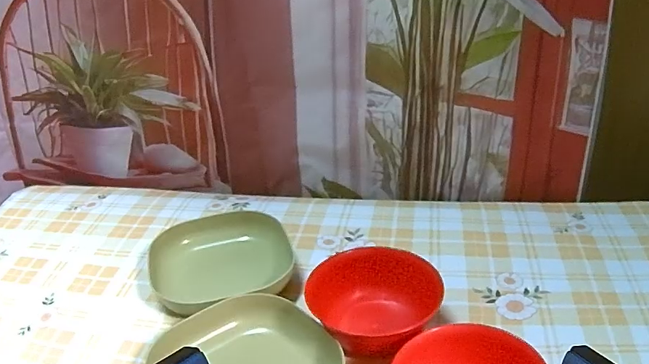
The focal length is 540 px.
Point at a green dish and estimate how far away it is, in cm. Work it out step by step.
Position in the image: (206, 261)
Edge pixels: (149, 278), (289, 242)
Size in pixels = sqrt((289 - 149)^2 + (278 - 242)^2) = 145 px
True size ≈ 15.4 cm
Depth = focal length * true size / size in pixels = 540 * 15.4 / 145 = 57.4 cm
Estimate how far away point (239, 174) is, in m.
0.797
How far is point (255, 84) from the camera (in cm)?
71.0
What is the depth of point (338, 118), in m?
0.727
